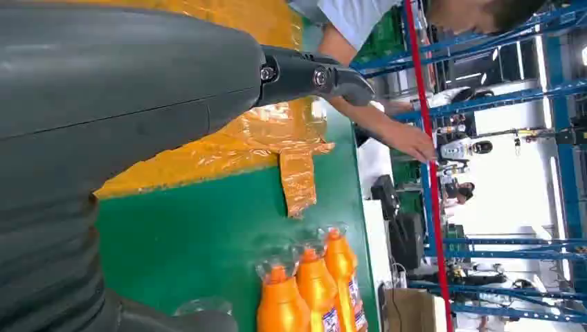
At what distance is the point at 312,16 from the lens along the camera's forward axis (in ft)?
2.225

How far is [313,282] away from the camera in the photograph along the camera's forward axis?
1.579 feet

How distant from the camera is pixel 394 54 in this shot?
242.9cm

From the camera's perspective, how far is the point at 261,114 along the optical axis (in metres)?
0.472

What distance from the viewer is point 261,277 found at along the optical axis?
42.6cm

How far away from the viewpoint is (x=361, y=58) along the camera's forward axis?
8.527 ft

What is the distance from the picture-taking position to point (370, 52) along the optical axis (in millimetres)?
2565
